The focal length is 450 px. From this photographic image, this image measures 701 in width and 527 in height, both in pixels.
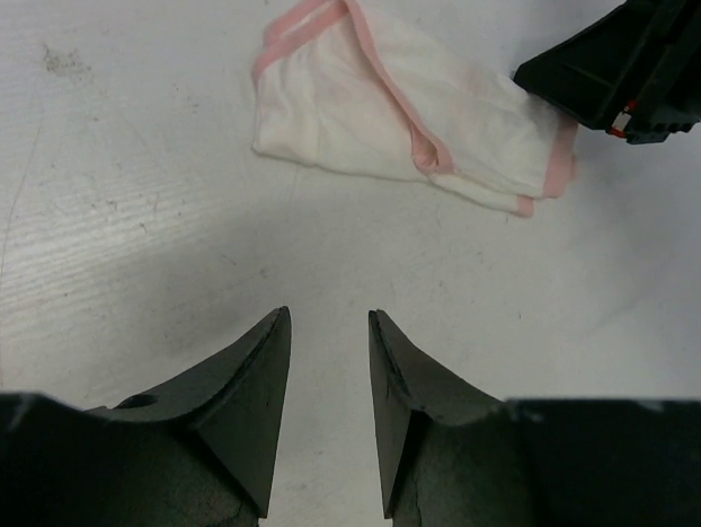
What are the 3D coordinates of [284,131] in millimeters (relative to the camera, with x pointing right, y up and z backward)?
(-36, 73, -244)

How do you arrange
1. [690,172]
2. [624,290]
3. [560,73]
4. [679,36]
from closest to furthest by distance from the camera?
1. [679,36]
2. [560,73]
3. [624,290]
4. [690,172]

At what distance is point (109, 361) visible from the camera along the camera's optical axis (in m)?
0.208

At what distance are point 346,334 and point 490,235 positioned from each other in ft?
0.407

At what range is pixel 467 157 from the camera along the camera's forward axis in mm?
296

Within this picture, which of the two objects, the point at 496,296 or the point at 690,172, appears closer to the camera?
the point at 496,296

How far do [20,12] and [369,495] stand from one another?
304 millimetres

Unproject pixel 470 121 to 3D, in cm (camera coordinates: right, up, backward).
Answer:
(8.0, 9.5, -29.7)

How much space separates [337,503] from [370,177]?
0.192 metres

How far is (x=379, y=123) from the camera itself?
0.268m

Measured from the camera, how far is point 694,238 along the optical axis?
1.320ft

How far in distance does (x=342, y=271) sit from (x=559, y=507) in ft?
0.756

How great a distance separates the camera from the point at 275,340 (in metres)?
0.115

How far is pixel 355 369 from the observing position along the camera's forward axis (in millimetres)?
261

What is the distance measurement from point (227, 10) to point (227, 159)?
7.9 centimetres

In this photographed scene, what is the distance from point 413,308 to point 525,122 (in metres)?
0.160

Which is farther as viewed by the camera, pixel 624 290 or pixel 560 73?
pixel 624 290

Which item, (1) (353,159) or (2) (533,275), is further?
(2) (533,275)

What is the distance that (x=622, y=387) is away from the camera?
1.181 ft

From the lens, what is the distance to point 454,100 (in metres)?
0.292

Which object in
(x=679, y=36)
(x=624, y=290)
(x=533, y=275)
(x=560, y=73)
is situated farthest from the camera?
(x=624, y=290)

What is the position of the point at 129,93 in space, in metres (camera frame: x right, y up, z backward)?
(-0.107, 0.082, -0.212)

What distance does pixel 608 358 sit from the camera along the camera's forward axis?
1.157 feet
